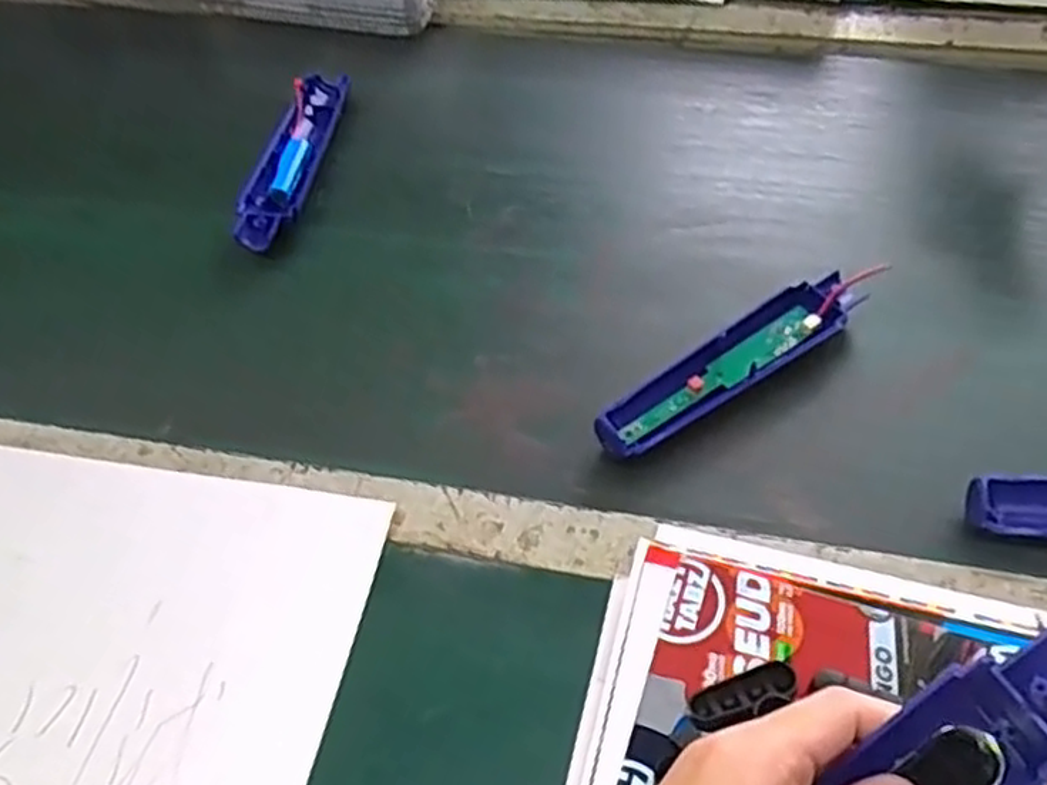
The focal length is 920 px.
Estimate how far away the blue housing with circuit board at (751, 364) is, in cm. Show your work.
Edges: (600, 445), (888, 265)
Physical size ≈ 18.5 cm
Apparent size = √((888 − 600)² + (445 − 265)²) = 340 px
Depth = focal length × physical size ÷ apparent size = 920 × 18.5 ÷ 340 = 50.1 cm
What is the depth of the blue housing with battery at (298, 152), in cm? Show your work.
Edges: (338, 75), (252, 251)
Physical size ≈ 13.0 cm
Apparent size = √((338 − 252)² + (251 − 75)²) = 196 px
Depth = focal length × physical size ÷ apparent size = 920 × 13.0 ÷ 196 = 61.0 cm
